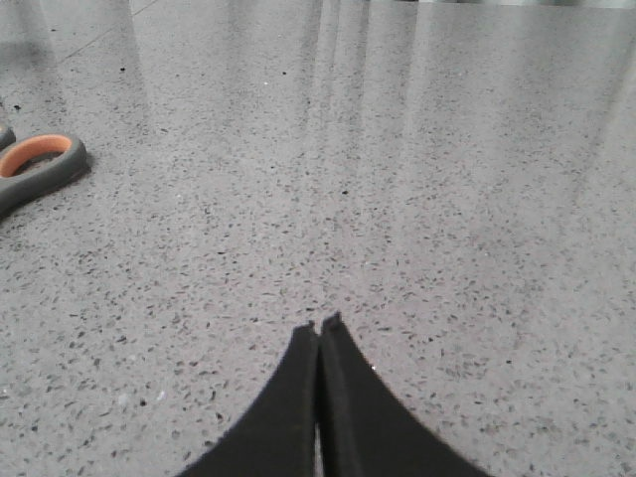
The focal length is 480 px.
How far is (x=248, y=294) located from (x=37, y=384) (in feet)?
0.243

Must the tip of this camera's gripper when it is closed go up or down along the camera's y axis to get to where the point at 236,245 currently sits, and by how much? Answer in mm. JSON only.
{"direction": "up", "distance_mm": 24}

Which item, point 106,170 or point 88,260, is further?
point 106,170

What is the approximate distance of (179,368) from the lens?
0.161 m

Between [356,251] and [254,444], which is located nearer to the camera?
[254,444]

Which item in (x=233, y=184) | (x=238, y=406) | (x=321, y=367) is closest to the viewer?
(x=321, y=367)

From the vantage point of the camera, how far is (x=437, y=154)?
28.0cm

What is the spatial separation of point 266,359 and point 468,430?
67 mm

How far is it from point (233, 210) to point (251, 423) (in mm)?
166

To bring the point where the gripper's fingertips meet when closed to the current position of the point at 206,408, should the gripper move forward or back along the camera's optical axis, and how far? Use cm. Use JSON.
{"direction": "forward", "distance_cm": 3.3}

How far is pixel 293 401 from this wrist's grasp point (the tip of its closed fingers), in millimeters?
38

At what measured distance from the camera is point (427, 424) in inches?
5.79

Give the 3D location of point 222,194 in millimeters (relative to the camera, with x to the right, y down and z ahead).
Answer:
(-50, -17, 244)

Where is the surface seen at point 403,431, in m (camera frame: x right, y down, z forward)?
(0.012, 0.029, 0.071)

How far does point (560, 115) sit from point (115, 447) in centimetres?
31.8

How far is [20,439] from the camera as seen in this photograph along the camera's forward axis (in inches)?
5.57

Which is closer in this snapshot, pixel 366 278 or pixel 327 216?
pixel 366 278

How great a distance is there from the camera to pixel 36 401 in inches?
5.95

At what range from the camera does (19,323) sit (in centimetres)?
17.6

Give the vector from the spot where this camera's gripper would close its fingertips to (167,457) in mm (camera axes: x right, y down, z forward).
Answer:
(-44, 33, 21)

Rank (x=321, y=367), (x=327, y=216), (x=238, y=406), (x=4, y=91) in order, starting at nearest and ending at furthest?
(x=321, y=367), (x=238, y=406), (x=327, y=216), (x=4, y=91)

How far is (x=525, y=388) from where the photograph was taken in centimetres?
15.8

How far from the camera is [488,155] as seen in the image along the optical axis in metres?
0.280

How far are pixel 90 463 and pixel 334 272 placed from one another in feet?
0.343

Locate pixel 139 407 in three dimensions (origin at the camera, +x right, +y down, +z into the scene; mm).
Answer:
(-56, 55, 150)

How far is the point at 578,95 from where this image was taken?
354mm

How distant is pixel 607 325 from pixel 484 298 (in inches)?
1.71
